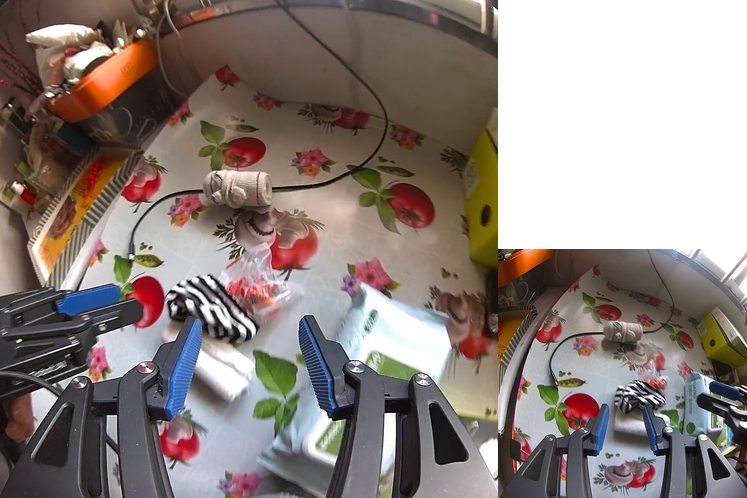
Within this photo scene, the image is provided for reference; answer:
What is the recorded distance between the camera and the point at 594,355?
0.754ft

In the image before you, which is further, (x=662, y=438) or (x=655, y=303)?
(x=655, y=303)

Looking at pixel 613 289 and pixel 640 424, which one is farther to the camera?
pixel 613 289

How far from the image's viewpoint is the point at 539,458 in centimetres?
4.5

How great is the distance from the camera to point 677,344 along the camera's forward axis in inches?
11.94

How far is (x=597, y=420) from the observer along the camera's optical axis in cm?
9.0

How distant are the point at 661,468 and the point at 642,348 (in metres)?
0.269

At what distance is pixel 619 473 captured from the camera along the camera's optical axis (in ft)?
0.520

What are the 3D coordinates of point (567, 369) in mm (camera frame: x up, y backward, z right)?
(9, -207, -105)

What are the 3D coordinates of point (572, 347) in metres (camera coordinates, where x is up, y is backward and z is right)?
(0.054, -0.225, -0.103)

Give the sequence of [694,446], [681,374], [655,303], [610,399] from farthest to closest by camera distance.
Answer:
[655,303] > [681,374] > [610,399] > [694,446]

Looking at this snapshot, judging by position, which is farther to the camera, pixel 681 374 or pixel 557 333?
pixel 681 374

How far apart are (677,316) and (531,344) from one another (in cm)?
47.5

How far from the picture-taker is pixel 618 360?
0.784ft

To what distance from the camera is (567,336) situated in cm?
22.7

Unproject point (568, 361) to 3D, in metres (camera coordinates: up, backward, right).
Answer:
(0.024, -0.212, -0.105)

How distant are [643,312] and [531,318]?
0.325 metres

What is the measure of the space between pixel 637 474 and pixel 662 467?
0.185 feet

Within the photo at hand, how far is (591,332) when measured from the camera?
0.247 m

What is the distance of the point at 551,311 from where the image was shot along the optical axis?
18.9cm

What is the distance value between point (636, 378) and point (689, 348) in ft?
0.700

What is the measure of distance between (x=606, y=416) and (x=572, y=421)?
11.1 centimetres

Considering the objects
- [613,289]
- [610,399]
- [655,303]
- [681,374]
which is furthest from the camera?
[655,303]
